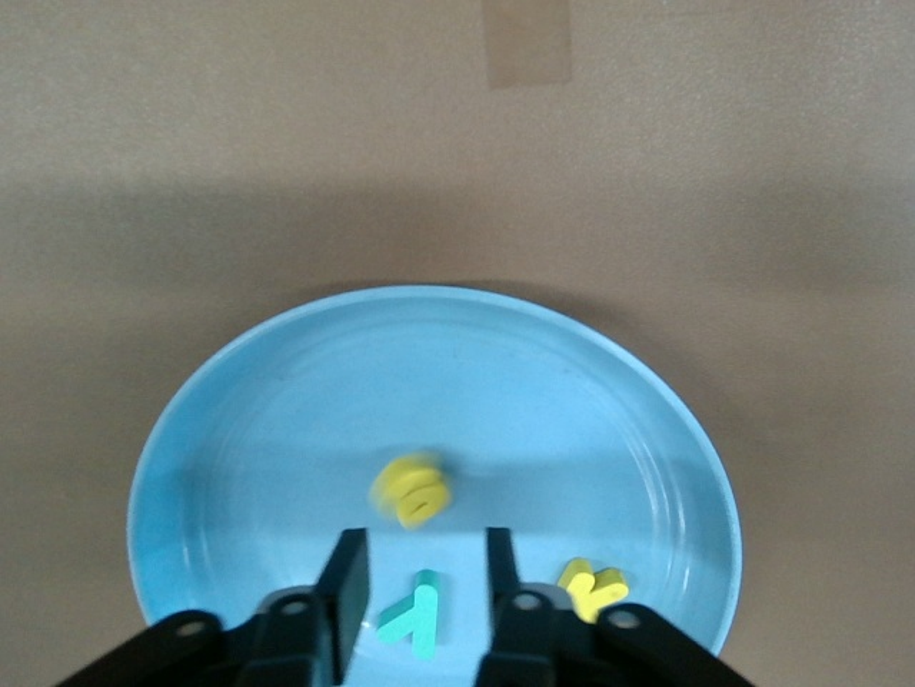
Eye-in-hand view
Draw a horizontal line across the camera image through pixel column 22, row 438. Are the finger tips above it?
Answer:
No.
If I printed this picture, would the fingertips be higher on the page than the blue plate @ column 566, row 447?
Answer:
No.
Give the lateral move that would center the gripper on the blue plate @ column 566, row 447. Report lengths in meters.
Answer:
That's 0.045 m right.
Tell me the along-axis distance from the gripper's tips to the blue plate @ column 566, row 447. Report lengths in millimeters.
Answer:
It's 21 mm.
